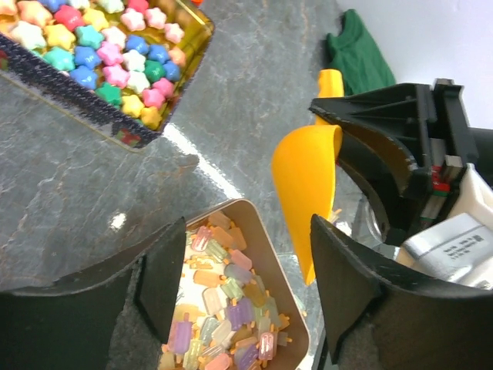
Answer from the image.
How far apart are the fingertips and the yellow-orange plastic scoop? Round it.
6 cm.
